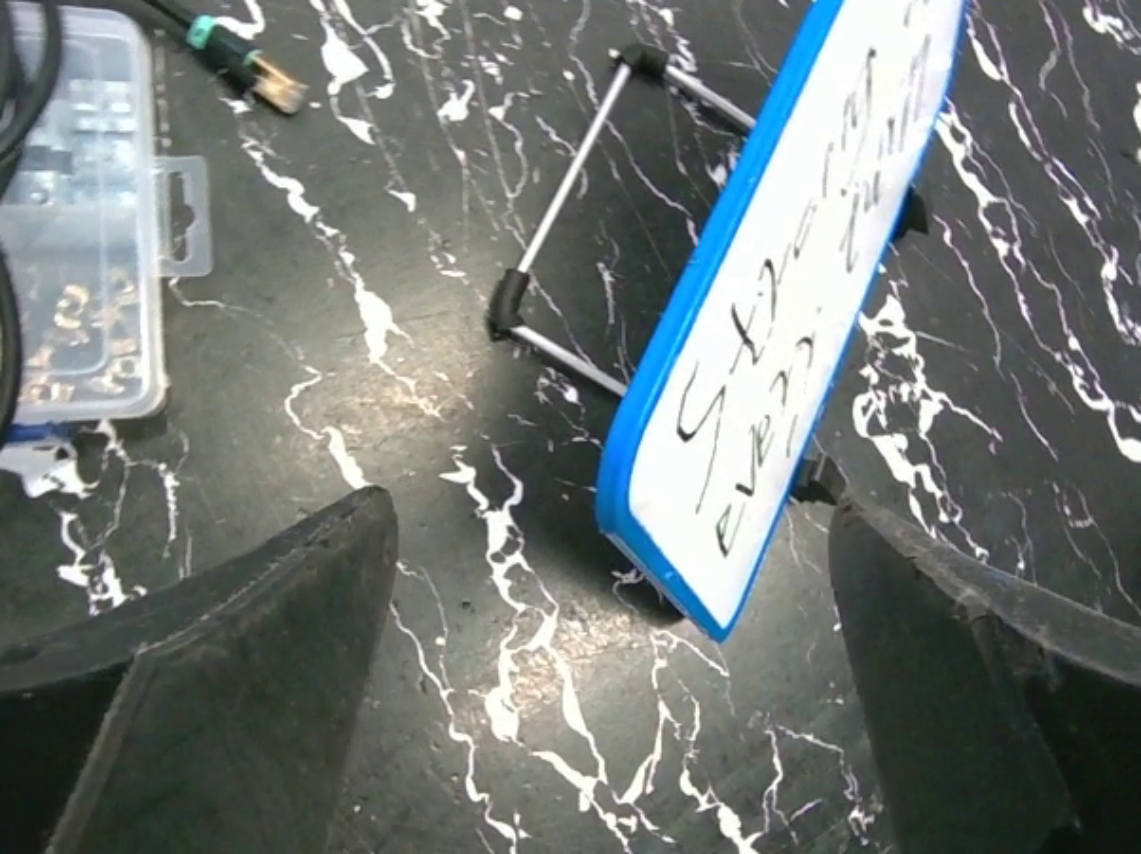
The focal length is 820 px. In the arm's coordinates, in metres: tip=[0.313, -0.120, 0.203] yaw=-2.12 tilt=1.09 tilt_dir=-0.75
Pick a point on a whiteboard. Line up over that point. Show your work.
Whiteboard: pixel (717, 413)
Going straight down, the gripper lands at: (442, 529)
Offset right in the image ≈ 0.041 m
Offset up in the image ≈ 0.025 m
Image right, in the arm's axes = (cos(yaw), sin(yaw)) = (cos(-2.12), sin(-2.12)) = (-0.522, -0.853)
Image up, in the arm's axes = (-sin(yaw), cos(yaw)) = (0.853, -0.522)
Move = offset right * image right + offset up * image up = 0.041 * (-0.522, -0.853) + 0.025 * (0.853, -0.522) = (0.000, -0.048) m
Goal = tip + move = (0.313, -0.120) + (0.000, -0.048) = (0.313, -0.168) m
Distance to move = sqrt(0.000^2 + (-0.048)^2) = 0.048 m
Already lined up (within 0.02 m)? 0.048 >= 0.02, so no
